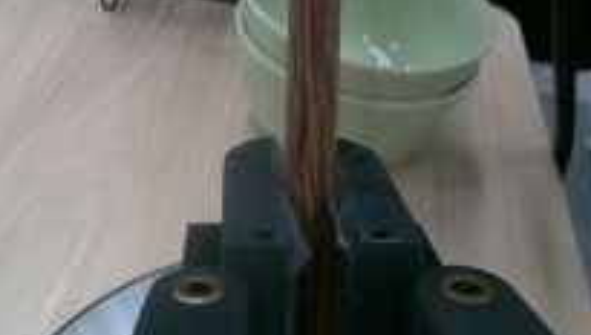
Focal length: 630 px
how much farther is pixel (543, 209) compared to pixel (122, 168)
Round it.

5 cm

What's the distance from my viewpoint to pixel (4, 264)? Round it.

25 cm

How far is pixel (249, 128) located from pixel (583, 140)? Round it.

152 cm

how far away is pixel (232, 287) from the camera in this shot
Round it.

7 cm

